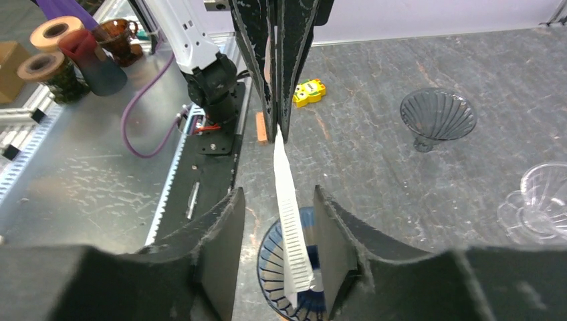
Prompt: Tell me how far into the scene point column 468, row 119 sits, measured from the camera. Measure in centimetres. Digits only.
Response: 43.5

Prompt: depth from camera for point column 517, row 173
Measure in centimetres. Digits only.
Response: 45.8

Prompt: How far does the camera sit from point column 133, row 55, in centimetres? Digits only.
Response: 76.7

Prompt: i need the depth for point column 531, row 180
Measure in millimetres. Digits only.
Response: 378

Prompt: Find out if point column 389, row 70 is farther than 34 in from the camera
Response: no

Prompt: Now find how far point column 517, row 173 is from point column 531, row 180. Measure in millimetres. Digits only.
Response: 94

